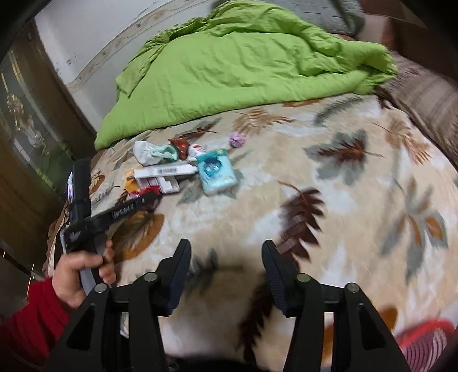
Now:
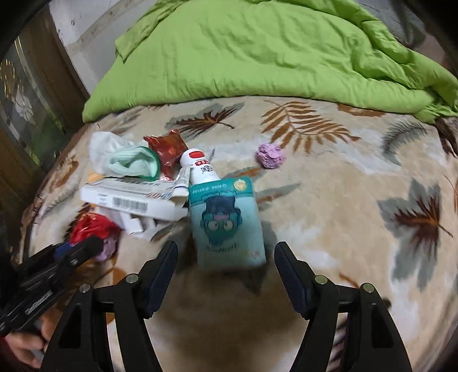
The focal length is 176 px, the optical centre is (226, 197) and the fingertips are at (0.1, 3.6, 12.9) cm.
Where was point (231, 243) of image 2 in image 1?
[218, 175]
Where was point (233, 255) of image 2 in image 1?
[220, 180]
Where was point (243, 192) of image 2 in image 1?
[221, 154]
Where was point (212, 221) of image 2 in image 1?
[208, 167]
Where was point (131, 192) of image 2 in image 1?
[166, 165]
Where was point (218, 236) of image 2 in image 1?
[212, 173]
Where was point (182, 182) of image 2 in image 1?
[192, 157]
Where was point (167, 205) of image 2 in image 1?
[187, 166]
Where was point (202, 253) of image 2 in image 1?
[205, 182]
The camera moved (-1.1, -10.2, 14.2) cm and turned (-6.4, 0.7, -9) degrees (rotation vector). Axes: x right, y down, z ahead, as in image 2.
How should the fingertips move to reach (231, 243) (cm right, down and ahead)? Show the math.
Same point in image 1: (218, 175)
Lens distortion: small
With the camera's turn undone = (218, 175) rotated by (6.4, -0.7, 9) degrees = (221, 154)
Parallax in y = 154 - 243 = -89 px
Pixels from centre = 154 - 197 = -43 px
Depth = (focal length * move down - pixels from centre * move ahead) / parallax = (176 * (-10.2) - (-43) * 14.2) / (-89) = (-1795.2 - (-610.6)) / (-89) = -1184.6 / (-89) = 13.3 cm
Right of the camera = (x - centre x) * depth / focal length = (231 - 226) * 13.3 / 176 = 0.4 cm
Down from the camera = (y - centre y) * depth / focal length = (243 - 197) * 13.3 / 176 = 3.5 cm
From the fingertips = (right, down, depth) - fingertips = (0.4, 3.5, 13.3) - (0.1, 3.6, 12.9) = (0.3, -0.1, 0.4) cm
Would closing now pinch that exact spot? yes
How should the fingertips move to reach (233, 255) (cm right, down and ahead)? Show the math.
Same point in image 1: (220, 180)
Lens distortion: small
With the camera's turn undone = (220, 180) rotated by (6.4, -0.7, 9) degrees = (222, 159)
Parallax in y = 159 - 255 = -96 px
Pixels from centre = 159 - 197 = -38 px
Depth = (focal length * move down - pixels from centre * move ahead) / parallax = (176 * (-10.2) - (-38) * 14.2) / (-96) = (-1795.2 - (-539.6)) / (-96) = -1255.6 / (-96) = 13.1 cm
Right of the camera: about 0.6 cm
Down from the camera: about 4.5 cm
From the fingertips = (right, down, depth) - fingertips = (0.6, 4.5, 13.1) - (0.1, 3.6, 12.9) = (0.5, 0.9, 0.2) cm
Would closing now pinch that exact spot? yes
